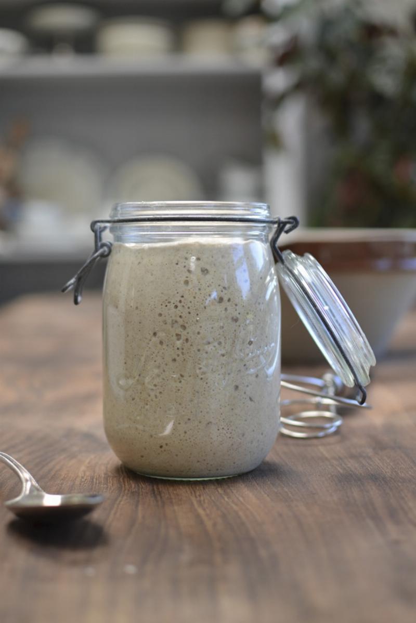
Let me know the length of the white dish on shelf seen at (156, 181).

0.22 m.

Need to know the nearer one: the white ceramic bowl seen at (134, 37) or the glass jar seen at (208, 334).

The glass jar.

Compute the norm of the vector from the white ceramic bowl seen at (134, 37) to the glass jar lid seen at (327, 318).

1.97 m.

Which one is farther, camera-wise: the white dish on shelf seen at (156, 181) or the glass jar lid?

The white dish on shelf.

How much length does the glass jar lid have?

0.10 m.

